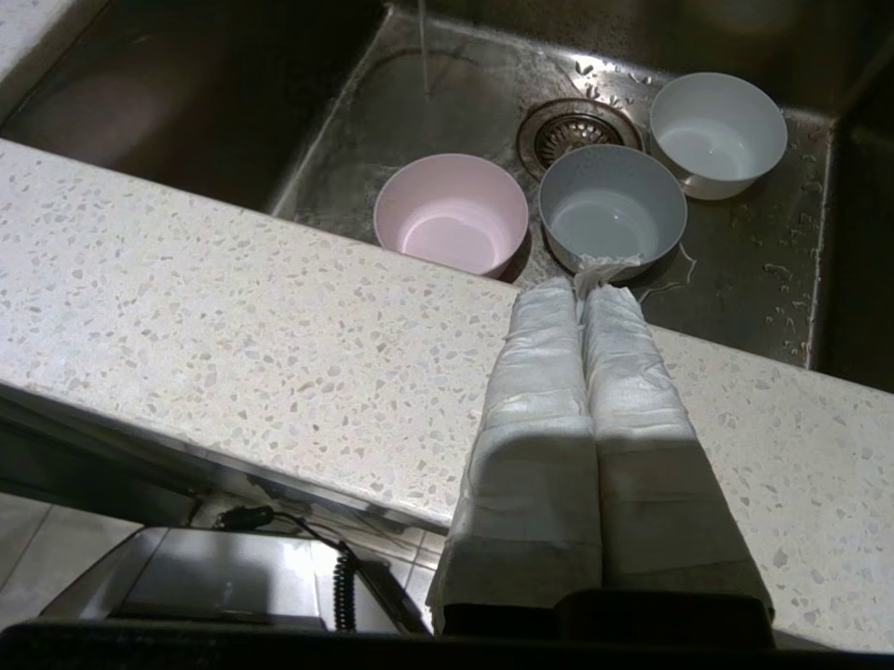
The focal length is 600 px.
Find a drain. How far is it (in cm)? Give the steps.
Location: (570, 124)
Edges: (517, 147), (625, 117)
Size in pixels = √((625 − 517)² + (147 − 117)²) = 112 px
Physical size ≈ 11.0 cm
Distance = focal length × physical size / size in pixels = 600 × 11.0 / 112 = 58.9 cm
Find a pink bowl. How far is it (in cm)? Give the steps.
Location: (450, 207)
Edges: (382, 189), (526, 229)
Size in pixels = √((526 − 382)² + (229 − 189)²) = 149 px
Physical size ≈ 12.4 cm
Distance = focal length × physical size / size in pixels = 600 × 12.4 / 149 = 49.9 cm
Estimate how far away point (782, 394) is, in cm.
23.5
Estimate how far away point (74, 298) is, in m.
0.244
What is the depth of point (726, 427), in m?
0.230
